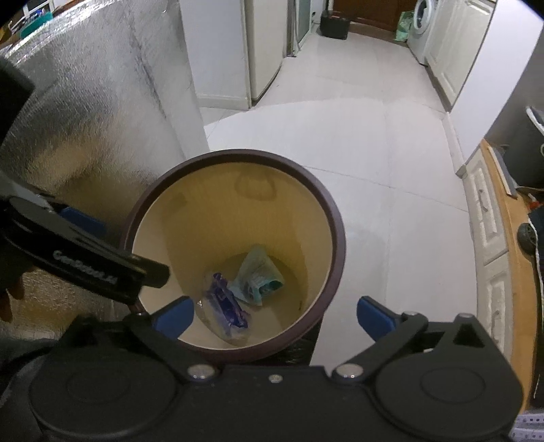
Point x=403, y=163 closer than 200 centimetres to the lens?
Yes.
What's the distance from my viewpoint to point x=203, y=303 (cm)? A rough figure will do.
~47 centimetres.
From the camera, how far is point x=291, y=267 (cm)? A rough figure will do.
~47 centimetres.
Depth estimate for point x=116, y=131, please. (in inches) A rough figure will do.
~11 inches.
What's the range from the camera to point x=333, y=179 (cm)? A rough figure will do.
~94 centimetres.
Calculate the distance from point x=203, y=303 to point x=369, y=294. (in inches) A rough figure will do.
~20 inches.
